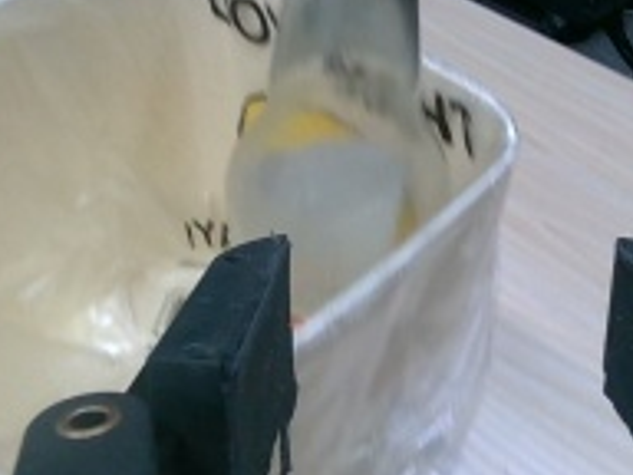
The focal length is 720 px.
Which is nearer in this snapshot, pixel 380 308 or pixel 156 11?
pixel 380 308

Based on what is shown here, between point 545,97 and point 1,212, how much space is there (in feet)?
1.10

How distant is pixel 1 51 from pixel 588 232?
0.920 ft

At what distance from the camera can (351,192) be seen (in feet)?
0.59

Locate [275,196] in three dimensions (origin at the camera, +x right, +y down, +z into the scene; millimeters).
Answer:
(-10, -11, 186)

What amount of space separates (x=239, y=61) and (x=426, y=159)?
10.5cm

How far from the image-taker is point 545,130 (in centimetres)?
42.8

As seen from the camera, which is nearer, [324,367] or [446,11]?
[324,367]

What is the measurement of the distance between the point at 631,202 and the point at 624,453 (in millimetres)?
161

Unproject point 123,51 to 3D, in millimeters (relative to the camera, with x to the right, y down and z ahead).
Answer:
(-67, -66, 262)

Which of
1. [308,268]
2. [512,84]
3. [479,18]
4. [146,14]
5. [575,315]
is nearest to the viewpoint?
[308,268]

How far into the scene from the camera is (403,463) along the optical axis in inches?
7.82

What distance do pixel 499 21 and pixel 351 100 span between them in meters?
0.40

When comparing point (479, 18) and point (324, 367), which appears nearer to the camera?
point (324, 367)

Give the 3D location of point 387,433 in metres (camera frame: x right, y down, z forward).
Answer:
(0.020, 0.054, 0.197)

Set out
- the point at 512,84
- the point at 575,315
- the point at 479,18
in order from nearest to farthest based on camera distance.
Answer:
the point at 575,315, the point at 512,84, the point at 479,18

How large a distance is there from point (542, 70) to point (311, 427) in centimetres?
38.7

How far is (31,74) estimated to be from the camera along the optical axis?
24.4 centimetres

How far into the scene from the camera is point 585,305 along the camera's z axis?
0.33m

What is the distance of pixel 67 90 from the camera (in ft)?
0.83

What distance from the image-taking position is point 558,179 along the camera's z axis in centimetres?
39.6

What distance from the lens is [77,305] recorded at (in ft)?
0.95

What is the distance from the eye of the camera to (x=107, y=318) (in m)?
0.30
